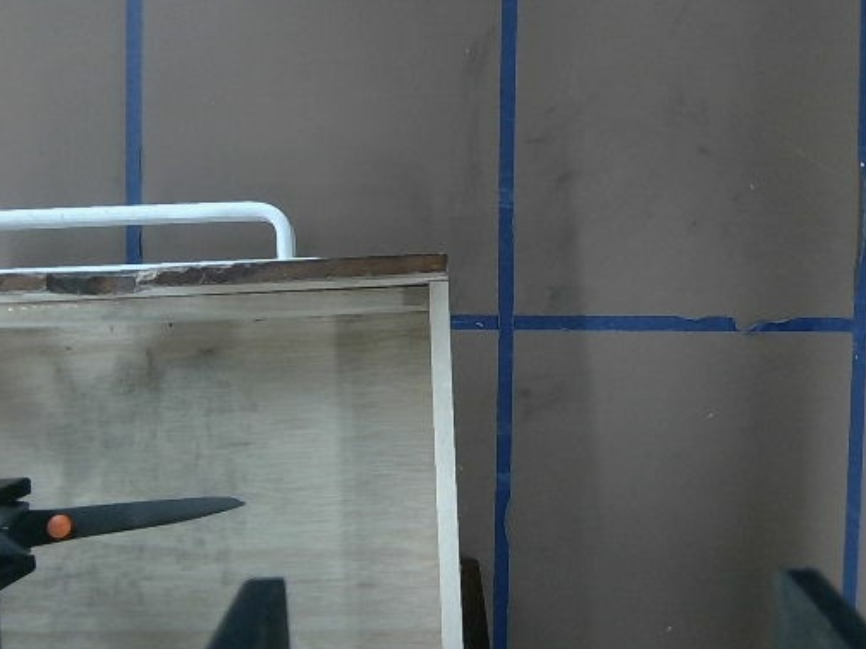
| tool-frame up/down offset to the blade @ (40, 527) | 66 millimeters down |
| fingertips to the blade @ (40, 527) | 288 millimeters |
